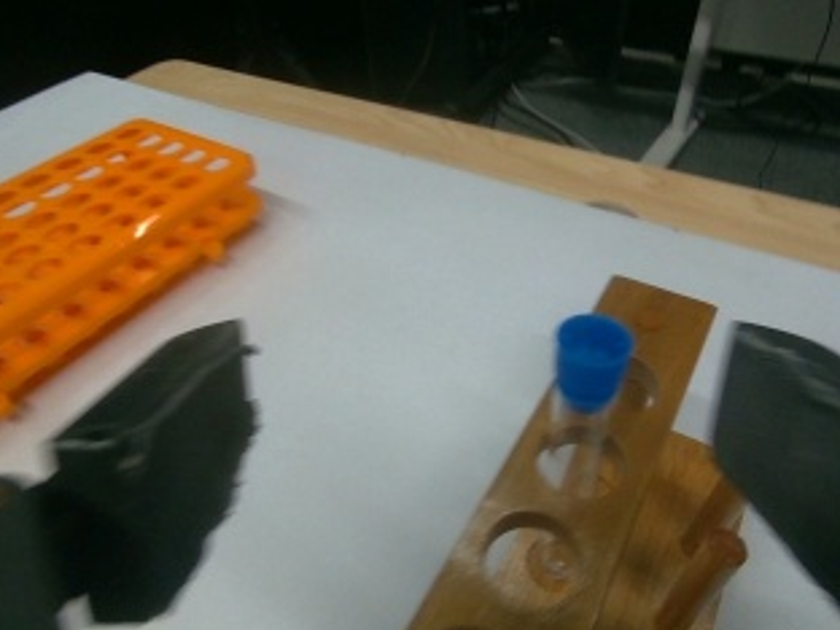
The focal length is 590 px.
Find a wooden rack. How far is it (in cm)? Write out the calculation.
Position in the image: (553, 510)
Edge pixels: (513, 450), (729, 577)
Size in the image = sqrt((729 - 513)**2 + (577 - 450)**2) = 251 px
Real size ~ 6.1 cm
Distance = focal length * real size / size in the image = 590 * 6.1 / 251 = 14.3 cm
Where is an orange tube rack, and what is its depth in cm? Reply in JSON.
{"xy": [12, 257], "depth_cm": 30.3}
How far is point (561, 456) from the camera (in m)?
0.153
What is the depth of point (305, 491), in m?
0.246
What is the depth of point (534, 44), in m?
1.967
